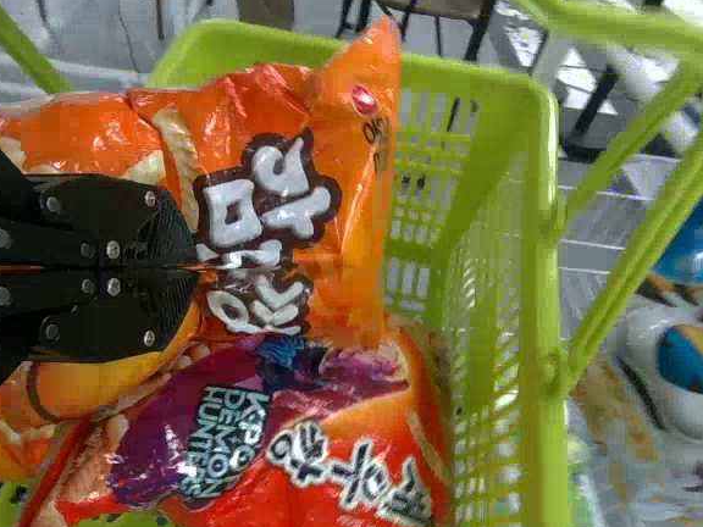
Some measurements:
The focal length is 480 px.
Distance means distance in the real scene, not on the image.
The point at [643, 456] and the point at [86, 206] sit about 41 cm from each other.
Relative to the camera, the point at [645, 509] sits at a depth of 37 cm.
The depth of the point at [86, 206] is 13 cm.
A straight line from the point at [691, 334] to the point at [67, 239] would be 39 cm long.
